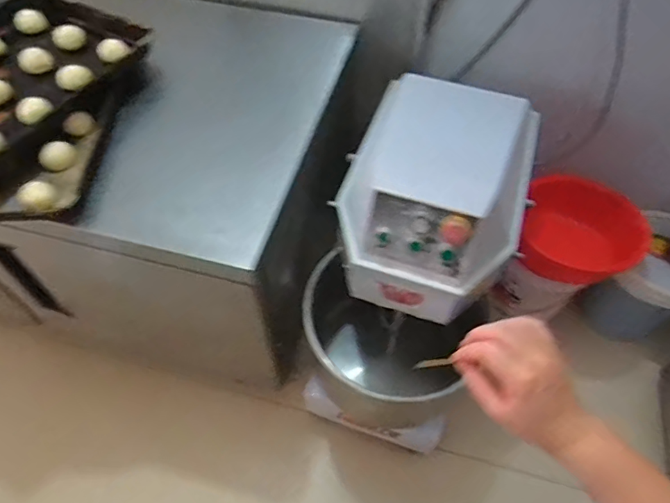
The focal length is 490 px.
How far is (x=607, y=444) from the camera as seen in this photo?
0.444 meters

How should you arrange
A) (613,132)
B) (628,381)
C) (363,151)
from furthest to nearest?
(628,381), (613,132), (363,151)

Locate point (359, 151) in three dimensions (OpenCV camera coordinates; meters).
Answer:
(0.056, -0.232, 1.125)

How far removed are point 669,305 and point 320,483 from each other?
3.604ft

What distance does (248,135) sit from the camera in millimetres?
994

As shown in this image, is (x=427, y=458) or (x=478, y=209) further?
(x=427, y=458)

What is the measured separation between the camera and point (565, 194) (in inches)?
55.81

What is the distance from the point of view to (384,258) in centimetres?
92.4

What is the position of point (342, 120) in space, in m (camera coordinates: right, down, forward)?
(0.022, -0.383, 1.423)

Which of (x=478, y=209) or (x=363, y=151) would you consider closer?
(x=478, y=209)

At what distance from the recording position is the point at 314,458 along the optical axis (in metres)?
1.373

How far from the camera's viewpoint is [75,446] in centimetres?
147.2

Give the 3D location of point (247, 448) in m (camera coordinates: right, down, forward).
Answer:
(-0.256, 0.576, 1.426)

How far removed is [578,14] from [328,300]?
928mm

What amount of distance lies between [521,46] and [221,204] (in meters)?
0.932

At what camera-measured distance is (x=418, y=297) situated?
974mm

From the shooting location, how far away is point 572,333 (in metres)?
1.692

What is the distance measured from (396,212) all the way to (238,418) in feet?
2.981

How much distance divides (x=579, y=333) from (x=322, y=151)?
42.46 inches

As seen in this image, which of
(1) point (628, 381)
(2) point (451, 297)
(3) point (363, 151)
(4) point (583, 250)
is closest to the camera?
(2) point (451, 297)

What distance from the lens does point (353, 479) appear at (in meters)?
1.341

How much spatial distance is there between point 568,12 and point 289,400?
1254 millimetres

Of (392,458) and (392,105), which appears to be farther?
(392,458)
